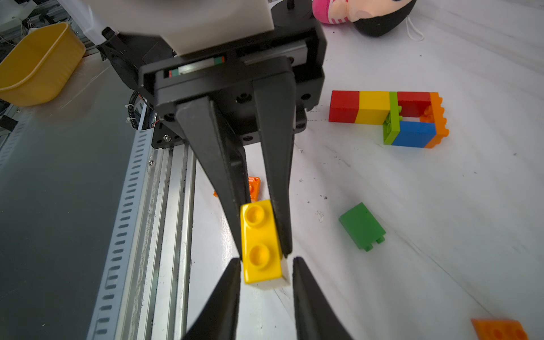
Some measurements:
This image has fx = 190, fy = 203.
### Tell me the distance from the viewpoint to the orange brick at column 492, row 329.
6.6 in

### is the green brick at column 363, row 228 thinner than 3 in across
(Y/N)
Y

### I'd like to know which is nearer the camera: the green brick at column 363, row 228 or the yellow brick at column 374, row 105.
the green brick

